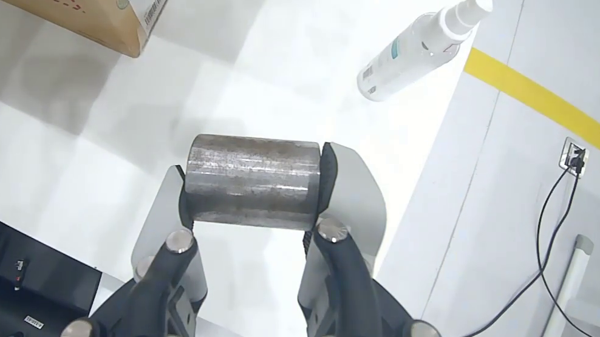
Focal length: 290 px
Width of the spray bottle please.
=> 38 mm
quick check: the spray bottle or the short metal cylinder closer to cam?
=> the short metal cylinder
